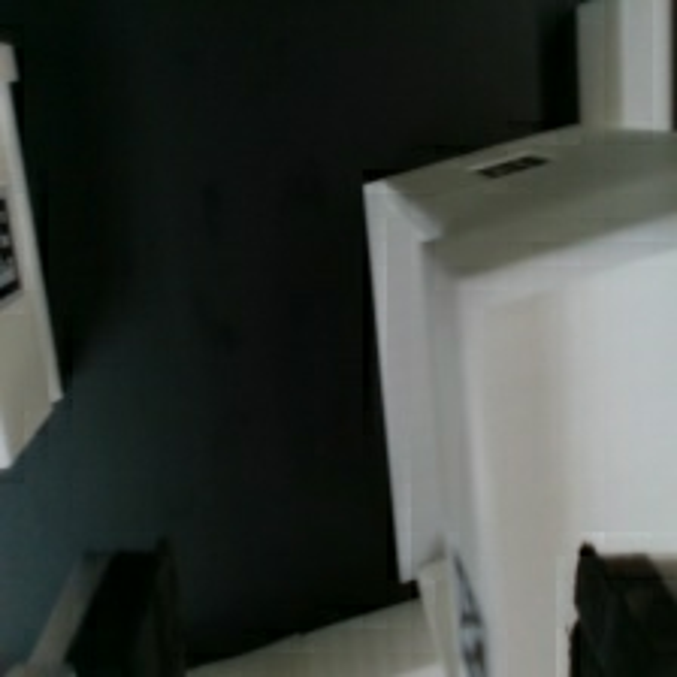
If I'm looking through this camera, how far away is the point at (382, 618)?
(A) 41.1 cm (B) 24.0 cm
B

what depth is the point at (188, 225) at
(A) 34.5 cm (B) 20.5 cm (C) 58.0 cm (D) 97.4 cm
B

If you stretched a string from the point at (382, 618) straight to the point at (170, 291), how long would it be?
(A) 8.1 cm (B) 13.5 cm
B

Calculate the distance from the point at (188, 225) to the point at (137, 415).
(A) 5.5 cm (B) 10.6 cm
A

